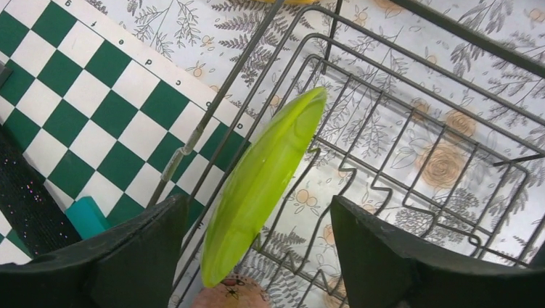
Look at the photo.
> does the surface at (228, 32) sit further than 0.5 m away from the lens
No.
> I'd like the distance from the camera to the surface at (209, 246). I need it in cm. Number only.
16.3
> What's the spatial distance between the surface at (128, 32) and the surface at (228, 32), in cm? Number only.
10.1
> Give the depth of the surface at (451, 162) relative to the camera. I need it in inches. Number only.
11.3
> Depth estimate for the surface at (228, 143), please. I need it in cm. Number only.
29.6
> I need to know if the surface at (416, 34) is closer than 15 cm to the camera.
No.
